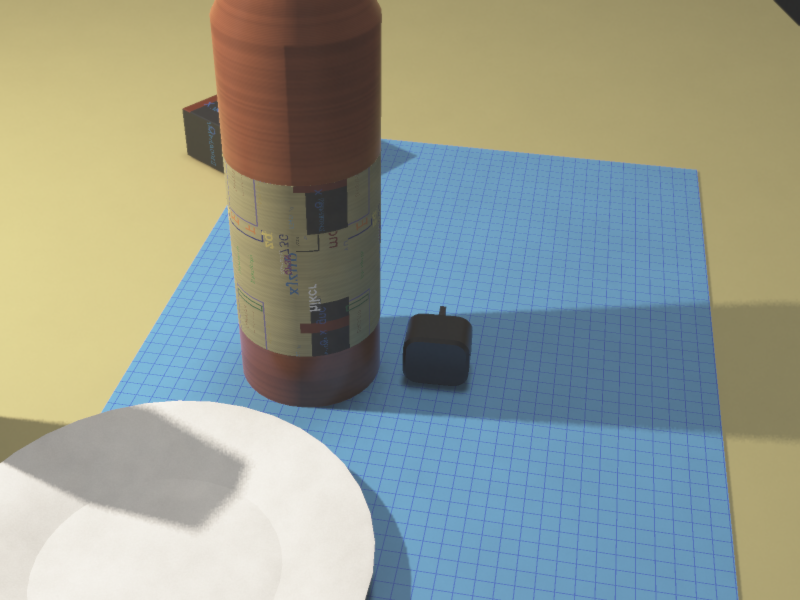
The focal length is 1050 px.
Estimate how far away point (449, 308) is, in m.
0.726
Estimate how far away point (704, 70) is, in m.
1.059
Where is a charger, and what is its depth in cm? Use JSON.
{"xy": [437, 349], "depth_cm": 64.1}
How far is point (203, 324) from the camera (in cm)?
70.7
